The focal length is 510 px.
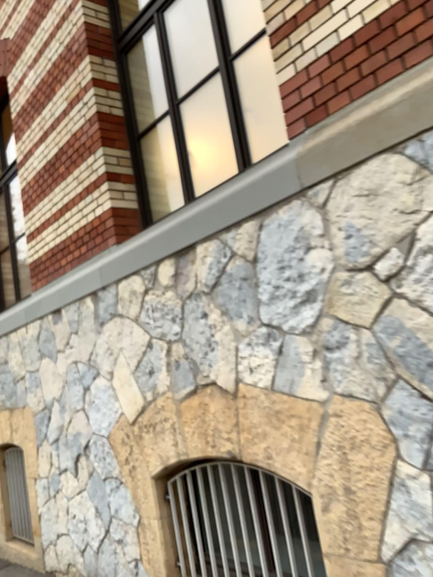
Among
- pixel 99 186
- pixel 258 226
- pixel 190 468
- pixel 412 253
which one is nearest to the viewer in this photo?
pixel 412 253

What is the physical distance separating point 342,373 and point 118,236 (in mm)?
2243

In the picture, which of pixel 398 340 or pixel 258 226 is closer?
pixel 398 340

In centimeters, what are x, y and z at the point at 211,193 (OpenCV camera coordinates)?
(-3, -54, 289)

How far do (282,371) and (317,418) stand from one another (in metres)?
0.27

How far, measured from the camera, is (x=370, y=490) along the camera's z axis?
2.08 meters

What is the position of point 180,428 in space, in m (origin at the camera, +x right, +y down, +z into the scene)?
(-0.22, 0.84, 3.06)

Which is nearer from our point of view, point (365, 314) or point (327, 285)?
point (365, 314)

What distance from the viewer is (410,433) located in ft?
6.36

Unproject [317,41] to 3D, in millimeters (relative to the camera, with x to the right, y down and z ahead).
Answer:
(468, -1136, 2333)

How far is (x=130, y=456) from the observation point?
11.3 ft

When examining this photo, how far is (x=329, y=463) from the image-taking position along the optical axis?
222cm

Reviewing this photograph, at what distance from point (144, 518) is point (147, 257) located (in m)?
1.70

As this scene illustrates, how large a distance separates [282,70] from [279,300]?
1130 millimetres

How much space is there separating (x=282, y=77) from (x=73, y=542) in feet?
12.7

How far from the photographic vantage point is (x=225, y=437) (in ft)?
9.01

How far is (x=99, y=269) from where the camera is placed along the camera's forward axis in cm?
375

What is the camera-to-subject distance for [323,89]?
2316 mm

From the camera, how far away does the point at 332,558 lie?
2.23 m

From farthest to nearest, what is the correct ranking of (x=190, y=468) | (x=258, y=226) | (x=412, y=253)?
1. (x=190, y=468)
2. (x=258, y=226)
3. (x=412, y=253)

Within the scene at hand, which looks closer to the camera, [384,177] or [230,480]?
[384,177]

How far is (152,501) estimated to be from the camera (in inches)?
130

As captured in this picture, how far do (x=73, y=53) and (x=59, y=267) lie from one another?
72.2 inches
